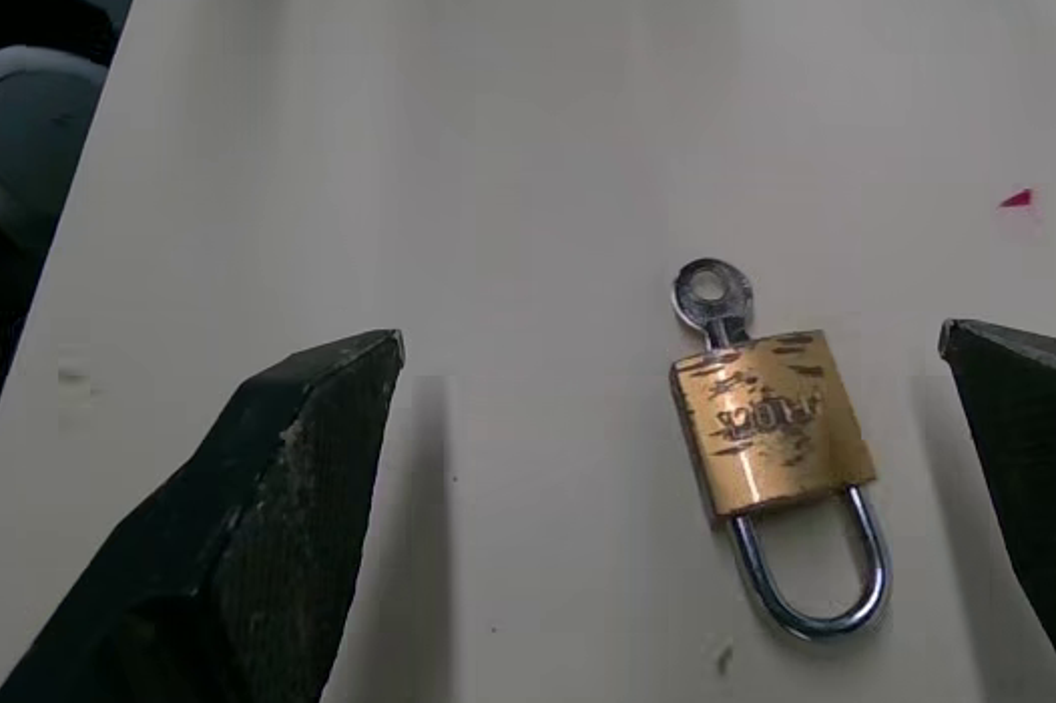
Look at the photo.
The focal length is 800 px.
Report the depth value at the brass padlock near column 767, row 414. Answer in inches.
Approximately 4.4 in.
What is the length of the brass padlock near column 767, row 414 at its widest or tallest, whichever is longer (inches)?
2.2 in or so.
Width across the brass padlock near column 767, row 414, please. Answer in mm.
Around 23 mm, I'd say.
